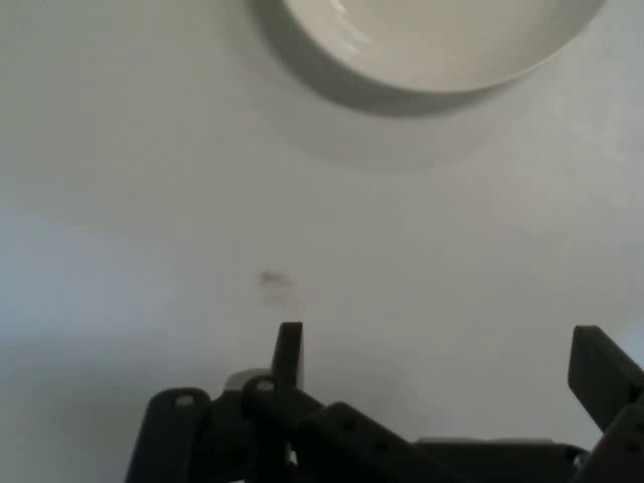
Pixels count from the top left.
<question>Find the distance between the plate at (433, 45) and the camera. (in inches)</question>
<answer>12.5 inches.</answer>
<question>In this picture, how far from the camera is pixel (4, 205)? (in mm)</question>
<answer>328 millimeters.</answer>
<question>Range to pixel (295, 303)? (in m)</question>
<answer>0.325 meters.</answer>
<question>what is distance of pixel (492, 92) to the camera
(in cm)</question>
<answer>32.4 centimeters.</answer>
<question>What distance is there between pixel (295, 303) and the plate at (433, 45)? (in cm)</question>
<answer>15.3 centimeters.</answer>
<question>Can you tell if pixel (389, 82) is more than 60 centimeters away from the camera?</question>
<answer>No.</answer>
